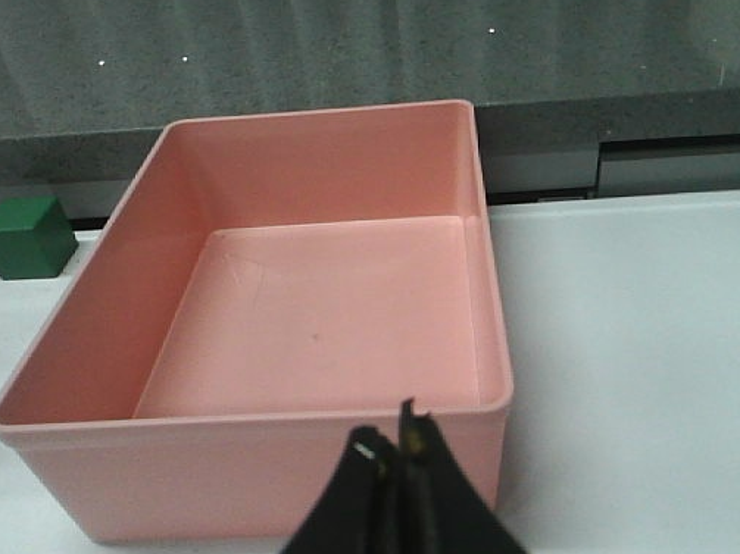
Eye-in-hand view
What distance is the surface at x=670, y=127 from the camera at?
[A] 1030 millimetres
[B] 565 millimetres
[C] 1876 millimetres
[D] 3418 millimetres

B

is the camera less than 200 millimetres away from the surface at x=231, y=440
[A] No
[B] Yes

A

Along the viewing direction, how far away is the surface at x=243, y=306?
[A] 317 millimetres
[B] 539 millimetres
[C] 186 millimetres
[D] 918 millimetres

B

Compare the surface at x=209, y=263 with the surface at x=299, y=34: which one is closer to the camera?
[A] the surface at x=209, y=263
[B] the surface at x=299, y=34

A

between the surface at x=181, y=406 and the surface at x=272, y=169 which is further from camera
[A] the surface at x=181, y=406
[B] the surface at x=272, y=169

B

